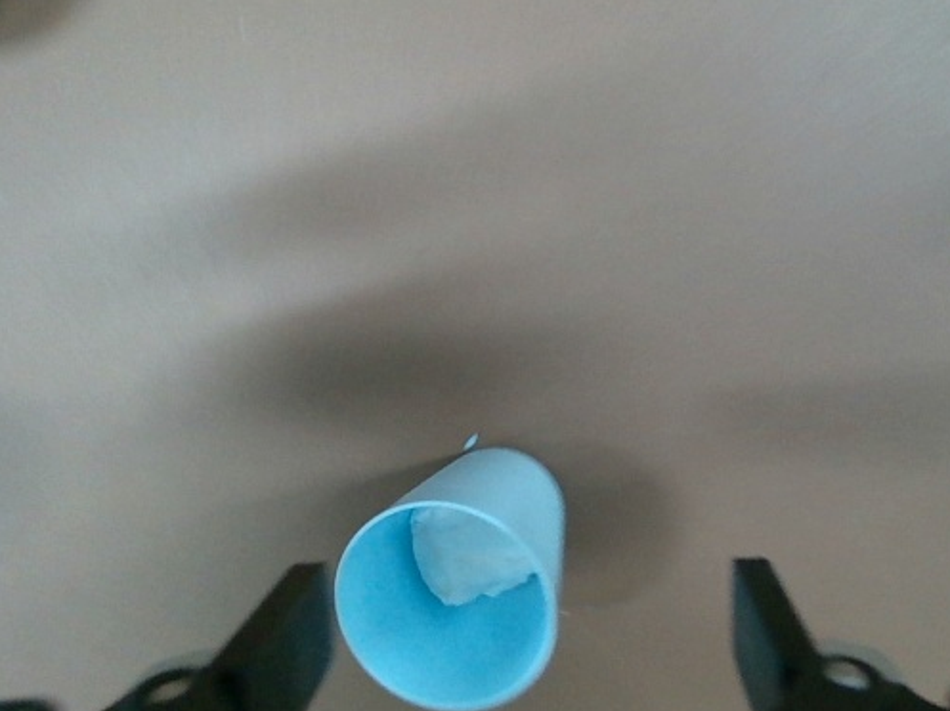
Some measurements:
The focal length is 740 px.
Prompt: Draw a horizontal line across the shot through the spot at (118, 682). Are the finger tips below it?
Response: no

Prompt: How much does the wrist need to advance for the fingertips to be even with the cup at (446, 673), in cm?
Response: 7.0 cm

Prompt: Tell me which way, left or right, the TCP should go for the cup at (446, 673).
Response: left

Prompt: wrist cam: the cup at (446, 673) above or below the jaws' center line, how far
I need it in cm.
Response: 7.0 cm down

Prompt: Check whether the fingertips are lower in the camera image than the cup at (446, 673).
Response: no

